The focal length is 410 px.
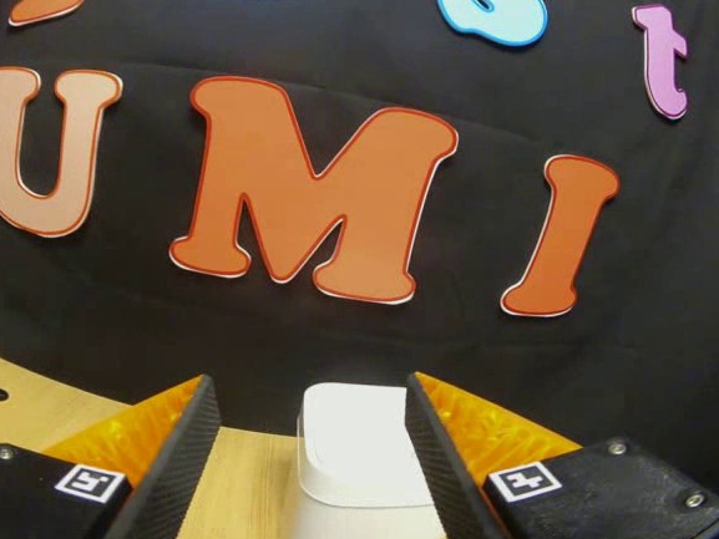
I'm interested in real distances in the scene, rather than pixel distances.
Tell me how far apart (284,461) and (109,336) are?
1.275ft

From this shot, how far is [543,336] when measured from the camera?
64.4 cm

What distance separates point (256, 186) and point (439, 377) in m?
0.46

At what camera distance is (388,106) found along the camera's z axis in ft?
1.51

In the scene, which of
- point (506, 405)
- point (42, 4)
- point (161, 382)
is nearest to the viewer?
point (42, 4)

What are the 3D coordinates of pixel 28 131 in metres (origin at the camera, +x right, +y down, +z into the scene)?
(-0.485, -0.212, 0.403)

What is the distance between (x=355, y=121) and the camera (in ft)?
1.51

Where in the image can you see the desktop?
(244, 524)

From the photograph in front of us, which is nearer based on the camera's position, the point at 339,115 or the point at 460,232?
the point at 339,115

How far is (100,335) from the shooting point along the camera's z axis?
561mm

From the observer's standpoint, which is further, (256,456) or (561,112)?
(256,456)

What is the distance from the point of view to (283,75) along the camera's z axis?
1.404 feet

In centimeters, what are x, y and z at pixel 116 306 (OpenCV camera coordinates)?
(-37.1, 8.0, 53.8)

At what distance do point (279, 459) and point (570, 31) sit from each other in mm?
932

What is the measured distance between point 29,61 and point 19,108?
0.285 feet

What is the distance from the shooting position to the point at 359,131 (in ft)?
1.51

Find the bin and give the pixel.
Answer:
[357,473]

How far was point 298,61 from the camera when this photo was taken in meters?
0.42

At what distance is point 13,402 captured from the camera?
48.3 cm
